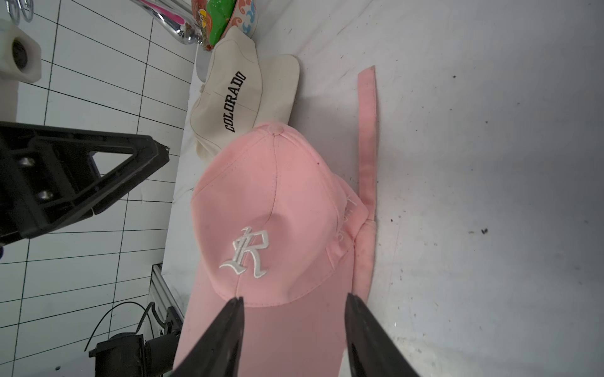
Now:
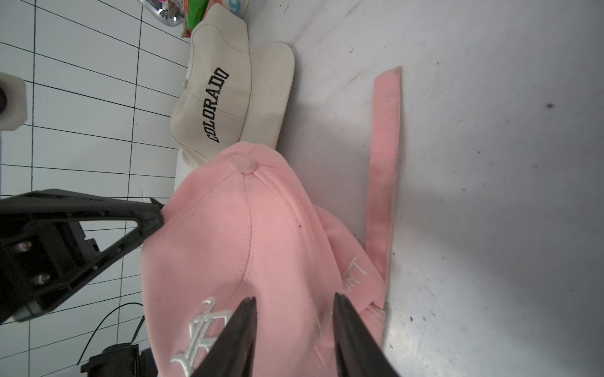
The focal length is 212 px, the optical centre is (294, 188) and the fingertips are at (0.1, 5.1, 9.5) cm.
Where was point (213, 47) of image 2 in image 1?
[234, 56]
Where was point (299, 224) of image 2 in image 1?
[317, 163]
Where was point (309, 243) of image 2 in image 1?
[325, 173]
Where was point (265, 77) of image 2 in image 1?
[274, 79]
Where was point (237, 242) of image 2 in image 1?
[265, 188]
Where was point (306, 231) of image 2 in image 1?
[323, 166]
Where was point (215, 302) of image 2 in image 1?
[252, 228]
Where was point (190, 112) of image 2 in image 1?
[213, 105]
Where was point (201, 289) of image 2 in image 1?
[239, 221]
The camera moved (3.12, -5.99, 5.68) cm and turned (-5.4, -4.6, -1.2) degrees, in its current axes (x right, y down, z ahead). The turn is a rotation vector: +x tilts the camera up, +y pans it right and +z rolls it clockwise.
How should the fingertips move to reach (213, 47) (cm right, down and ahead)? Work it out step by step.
Same point in image 1: (234, 56)
Lens distortion: small
Without the rotation = (234, 56) rotated by (5.4, 4.6, 1.2) degrees = (252, 28)
Parallax in x = 252 − 213 = 39 px
Pixels from centre = 252 − 294 = -42 px
Depth = (focal length × move right − pixels from centre × move ahead) ÷ parallax = (212 × 3.12 − (-42) × 5.68) ÷ 39 = (661.44 − (-238.56)) ÷ 39 = 900 ÷ 39 = 23.1 cm
Right of the camera ≈ -8.8 cm
Down from the camera ≈ -14.4 cm
Offset = (right, down, depth) − fingertips = (-8.8, -14.4, 23.1) − (0.1, 5.1, 9.5) = (-8.9, -19.5, 13.6) cm
Would closing now pinch that exact spot? no
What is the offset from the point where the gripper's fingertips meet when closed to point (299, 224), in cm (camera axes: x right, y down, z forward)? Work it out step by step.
Same point in image 1: (317, 163)
Lens distortion: small
Without the rotation = (317, 163) rotated by (5.4, 4.6, 1.2) degrees = (336, 143)
Parallax in y = 143 − 224 = -81 px
Pixels from centre = 143 − 188 = -45 px
Depth = (focal length × move down − pixels from centre × move ahead) ÷ parallax = (212 × (-5.99) − (-45) × 5.68) ÷ (-81) = (-1269.88 − (-255.6)) ÷ (-81) = -1014.28 ÷ (-81) = 12.5 cm
Right of the camera = (x − centre x) × depth ÷ focal length = (299 − 294) × 12.5 ÷ 212 = 0.3 cm
Down from the camera = (y − centre y) × depth ÷ focal length = (224 − 188) × 12.5 ÷ 212 = 2.1 cm
Offset = (right, down, depth) − fingertips = (0.3, 2.1, 12.5) − (0.1, 5.1, 9.5) = (0.2, -3.0, 3.0) cm
Would closing now pinch that exact spot? no
